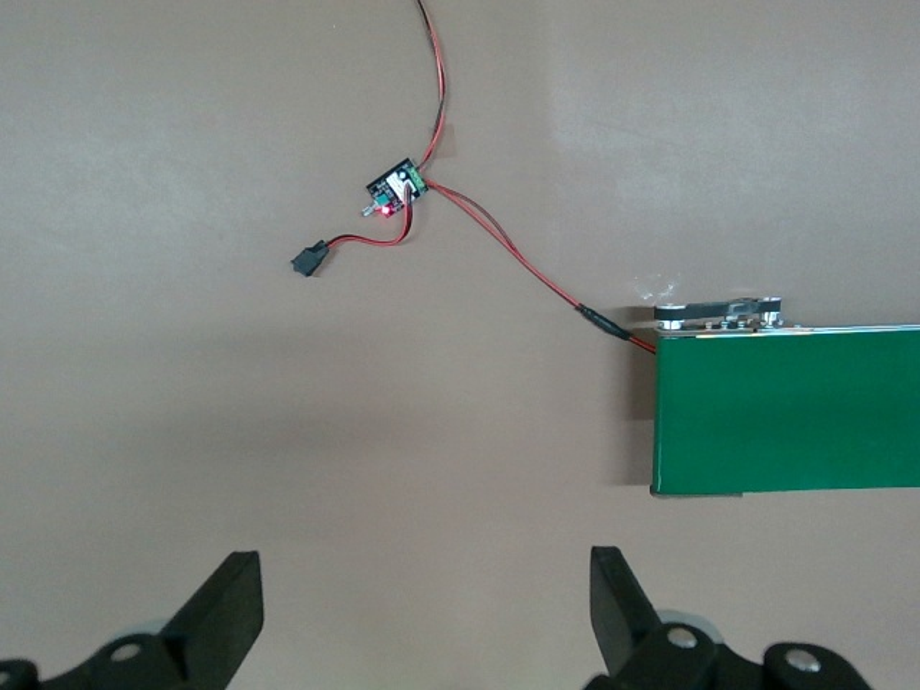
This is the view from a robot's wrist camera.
Question: Looking at the image, is the small circuit board at <400, 183> situated on the gripper's left or right?
Answer: left

Question: how far in front of the tool tip is the small circuit board at <400, 183>, along the approach
(in centimeters) Leave out the unit.
Answer: 37.2

Question: The small circuit board at <400, 183>: how far above or below the gripper axis, as the wrist camera sees it? (in centimeters) Leave out the unit. Count up as positive.
Answer: 18.7

